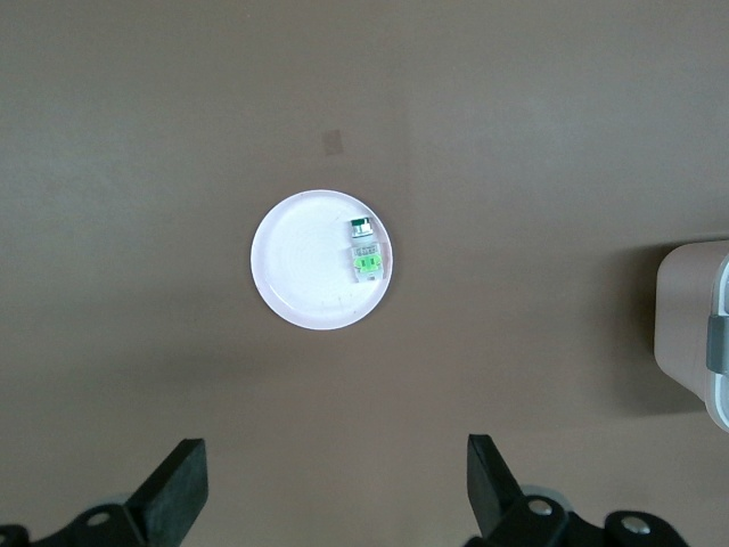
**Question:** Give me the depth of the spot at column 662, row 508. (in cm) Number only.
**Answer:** 68.2

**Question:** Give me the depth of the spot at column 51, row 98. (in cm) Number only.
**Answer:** 54.9

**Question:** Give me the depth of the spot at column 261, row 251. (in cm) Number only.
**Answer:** 58.2

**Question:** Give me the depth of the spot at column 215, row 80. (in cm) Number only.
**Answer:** 55.4

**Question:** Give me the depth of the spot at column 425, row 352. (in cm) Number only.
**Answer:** 62.3

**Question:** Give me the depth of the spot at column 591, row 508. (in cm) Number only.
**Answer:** 67.6

